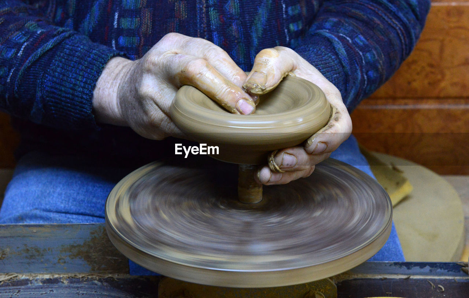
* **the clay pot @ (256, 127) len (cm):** 15.3
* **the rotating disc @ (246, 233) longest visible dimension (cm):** 29.7
